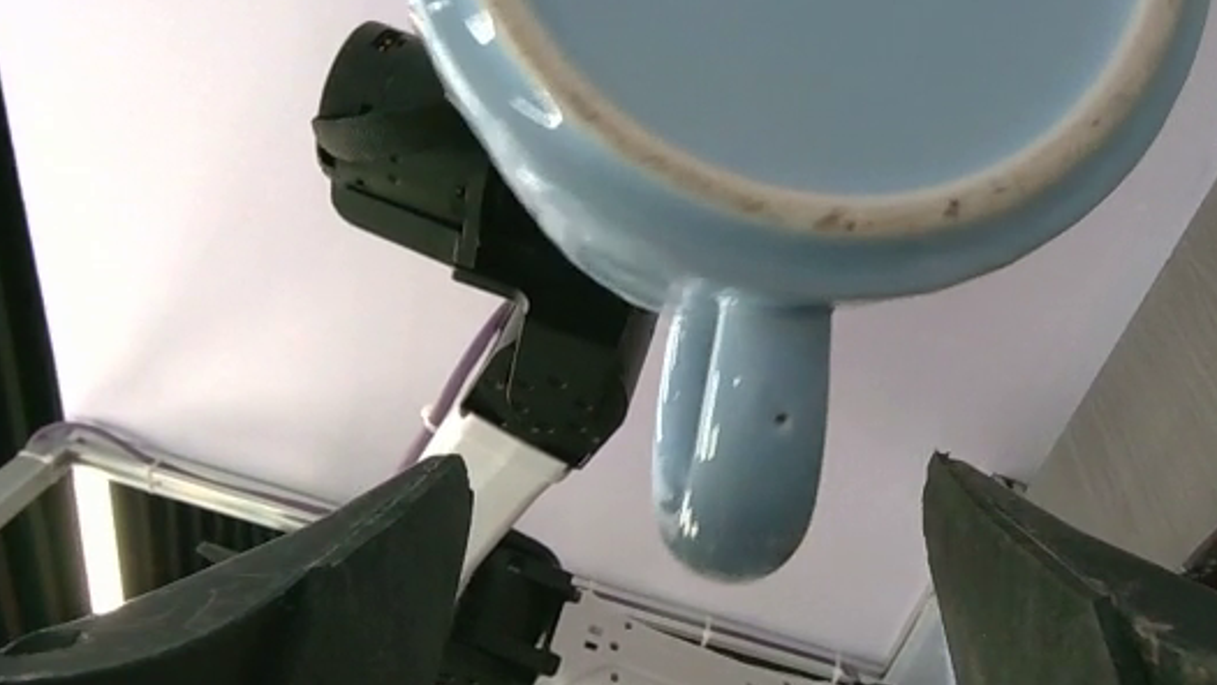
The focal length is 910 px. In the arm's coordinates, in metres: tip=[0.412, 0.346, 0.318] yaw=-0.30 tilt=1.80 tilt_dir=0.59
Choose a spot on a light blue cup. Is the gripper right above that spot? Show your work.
Light blue cup: at (794, 56)
Where the gripper would land: right of the picture
Offset right in the picture ~ 0.059 m, after correcting for the viewing angle (in raw pixels, the point is left of the landing spot)
Offset up in the picture ~ -0.036 m
Picture right, in the arm's axes = (cos(yaw), sin(yaw)) = (cos(-0.30), sin(-0.30)) = (0.955, -0.296)
Picture up, in the arm's axes = (-sin(yaw), cos(yaw)) = (0.296, 0.955)
Move = offset right * picture right + offset up * picture up = 0.059 * (0.955, -0.296) + (-0.036) * (0.296, 0.955) = (0.046, -0.052) m
Goal = tip + move = (0.412, 0.346) + (0.046, -0.052) = (0.458, 0.294) m
Length of the move = sqrt(0.046**2 + (-0.052)**2) = 0.069 m
Lined up (within 0.02 m)? 0.069 >= 0.02, so no
